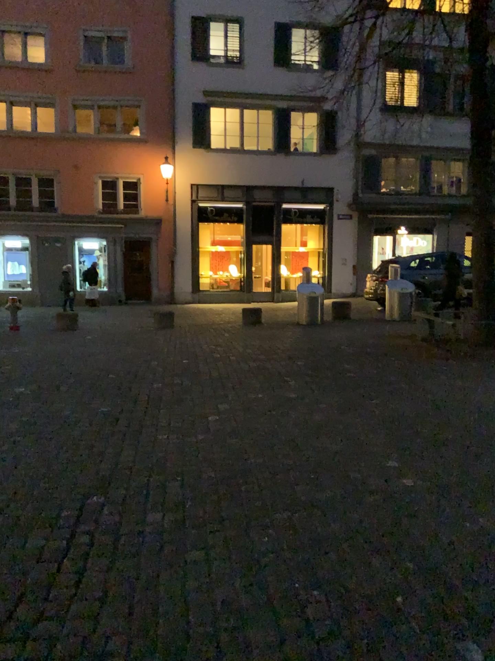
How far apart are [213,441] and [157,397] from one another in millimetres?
1277

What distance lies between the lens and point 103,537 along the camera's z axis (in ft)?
8.32

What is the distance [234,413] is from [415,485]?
70.8 inches

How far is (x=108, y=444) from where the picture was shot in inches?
149

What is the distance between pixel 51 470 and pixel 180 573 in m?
1.43

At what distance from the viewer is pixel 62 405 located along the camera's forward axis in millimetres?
4719

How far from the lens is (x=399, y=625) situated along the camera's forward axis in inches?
75.4

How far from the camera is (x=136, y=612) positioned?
199 cm

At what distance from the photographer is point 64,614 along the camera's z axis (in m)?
1.98

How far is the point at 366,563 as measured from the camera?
2.30m

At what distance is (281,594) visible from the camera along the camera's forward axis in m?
2.09

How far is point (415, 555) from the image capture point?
7.72 feet

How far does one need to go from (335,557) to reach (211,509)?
73 centimetres

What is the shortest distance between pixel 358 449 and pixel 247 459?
76cm

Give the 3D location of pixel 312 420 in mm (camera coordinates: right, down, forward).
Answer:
(517, 769, 4309)

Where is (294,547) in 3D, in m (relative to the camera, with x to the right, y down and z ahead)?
(0.21, 0.99, 2.42)

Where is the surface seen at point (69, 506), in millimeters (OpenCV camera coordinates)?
(-924, 954, 2854)
